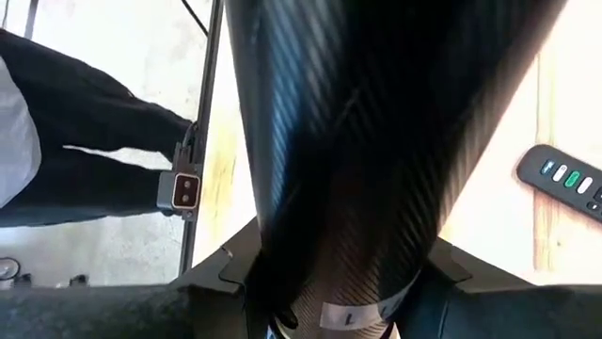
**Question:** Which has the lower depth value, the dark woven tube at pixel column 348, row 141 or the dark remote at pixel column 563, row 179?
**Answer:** The dark woven tube.

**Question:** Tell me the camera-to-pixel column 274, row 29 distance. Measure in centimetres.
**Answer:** Approx. 4 centimetres.

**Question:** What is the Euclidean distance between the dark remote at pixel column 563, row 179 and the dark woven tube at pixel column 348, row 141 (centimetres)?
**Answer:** Approx. 33 centimetres.

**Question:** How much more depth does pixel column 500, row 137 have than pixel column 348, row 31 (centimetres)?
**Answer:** Approx. 28 centimetres.

